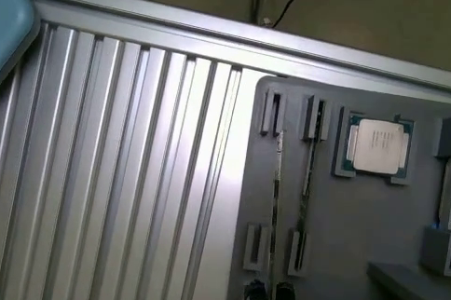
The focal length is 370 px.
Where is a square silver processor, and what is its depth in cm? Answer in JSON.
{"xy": [376, 147], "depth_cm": 29.6}
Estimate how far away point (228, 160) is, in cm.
31.4
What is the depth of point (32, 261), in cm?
31.4
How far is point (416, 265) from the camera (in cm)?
31.3
